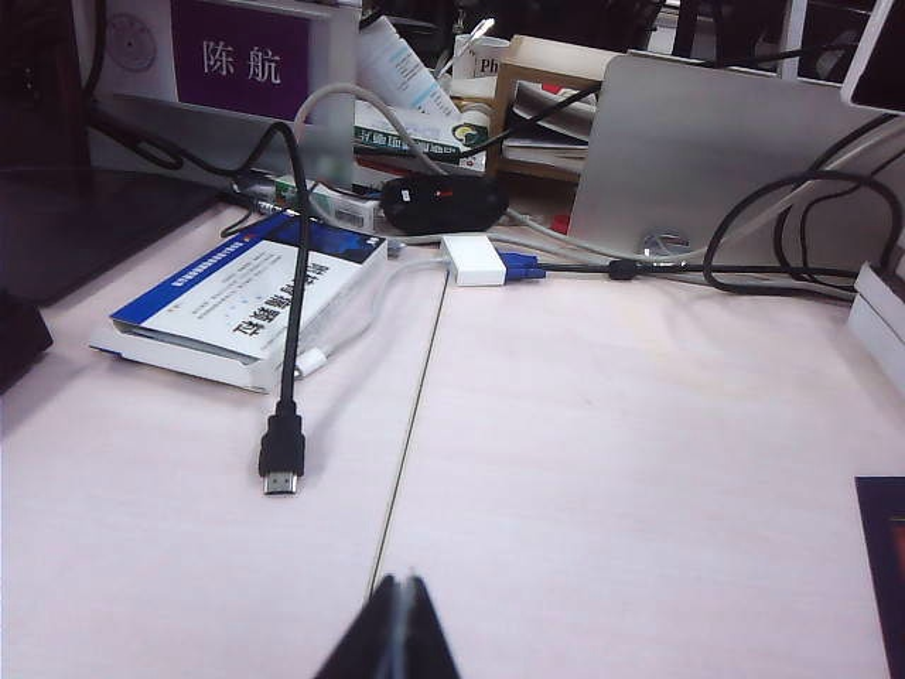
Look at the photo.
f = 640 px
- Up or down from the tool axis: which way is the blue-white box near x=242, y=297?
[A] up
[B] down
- [B]
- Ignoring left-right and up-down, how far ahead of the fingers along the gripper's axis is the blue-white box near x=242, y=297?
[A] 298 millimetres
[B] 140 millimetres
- [A]
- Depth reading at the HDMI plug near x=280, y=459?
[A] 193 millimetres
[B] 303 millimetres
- [B]
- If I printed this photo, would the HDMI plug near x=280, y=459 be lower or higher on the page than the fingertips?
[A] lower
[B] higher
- [B]
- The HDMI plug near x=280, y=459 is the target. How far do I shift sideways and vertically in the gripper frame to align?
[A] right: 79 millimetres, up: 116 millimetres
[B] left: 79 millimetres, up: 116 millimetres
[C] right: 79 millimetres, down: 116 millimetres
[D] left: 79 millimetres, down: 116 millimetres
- [D]
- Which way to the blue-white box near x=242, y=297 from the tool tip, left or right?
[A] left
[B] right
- [A]
